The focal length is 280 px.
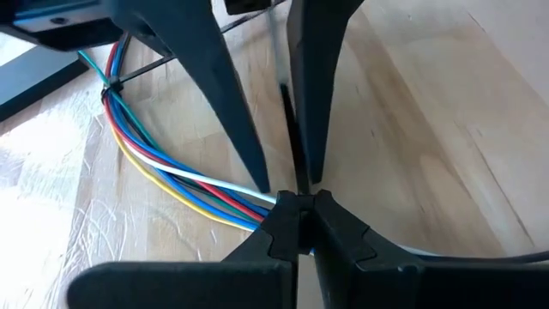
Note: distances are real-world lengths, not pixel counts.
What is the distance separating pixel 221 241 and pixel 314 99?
72 mm

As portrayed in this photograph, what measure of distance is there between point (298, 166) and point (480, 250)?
7.4 cm

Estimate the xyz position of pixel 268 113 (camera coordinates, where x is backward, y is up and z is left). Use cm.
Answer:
(-14.5, 2.3, 0.4)

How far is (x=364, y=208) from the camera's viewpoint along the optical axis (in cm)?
11.3

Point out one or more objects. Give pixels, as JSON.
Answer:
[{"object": "cables", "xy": [172, 175]}]

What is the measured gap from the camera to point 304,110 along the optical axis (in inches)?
4.03

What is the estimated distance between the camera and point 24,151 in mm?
177

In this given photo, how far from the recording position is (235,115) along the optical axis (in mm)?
101

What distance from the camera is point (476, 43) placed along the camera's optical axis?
0.134 meters

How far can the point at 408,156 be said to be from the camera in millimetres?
118

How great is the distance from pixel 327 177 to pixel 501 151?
2.76 inches

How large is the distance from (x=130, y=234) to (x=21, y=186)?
8.9cm

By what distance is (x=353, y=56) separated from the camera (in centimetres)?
14.8

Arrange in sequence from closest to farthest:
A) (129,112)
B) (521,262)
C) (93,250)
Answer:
(521,262) < (93,250) < (129,112)

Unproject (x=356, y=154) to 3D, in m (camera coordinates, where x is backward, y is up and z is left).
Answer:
(-0.124, 0.002, -0.036)

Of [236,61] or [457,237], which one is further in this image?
[236,61]

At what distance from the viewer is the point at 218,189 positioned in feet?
0.420

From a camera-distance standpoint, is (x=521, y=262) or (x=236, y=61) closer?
(x=521, y=262)
